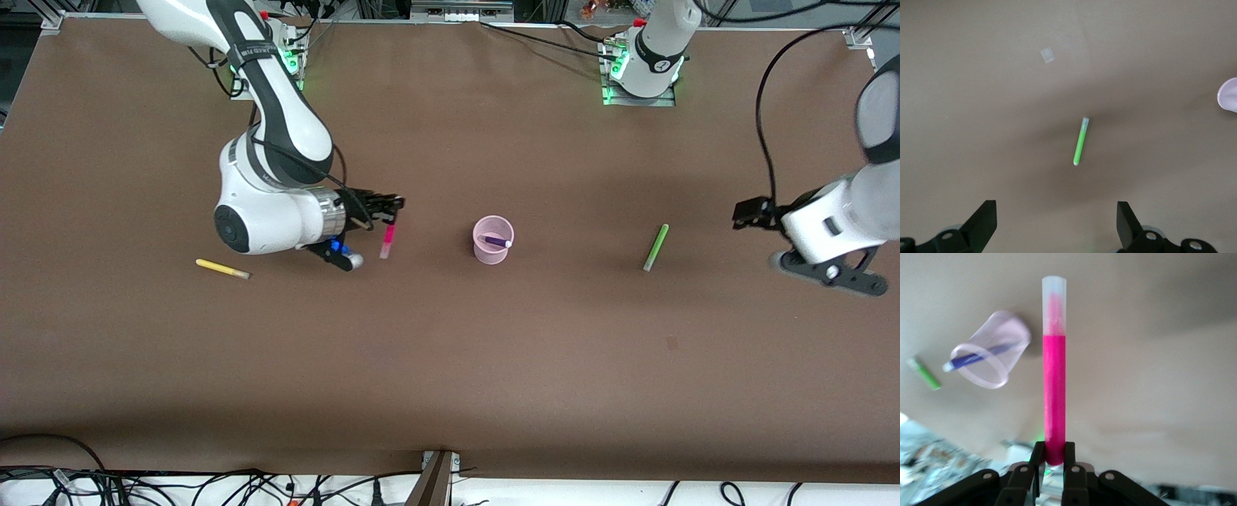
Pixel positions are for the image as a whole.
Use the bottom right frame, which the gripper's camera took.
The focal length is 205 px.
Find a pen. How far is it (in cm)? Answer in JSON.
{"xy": [1055, 385], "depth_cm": 13.4}
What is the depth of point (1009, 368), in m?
0.319
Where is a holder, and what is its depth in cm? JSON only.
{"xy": [1000, 331], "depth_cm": 31.6}
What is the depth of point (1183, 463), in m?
0.536
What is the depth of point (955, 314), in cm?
37.3
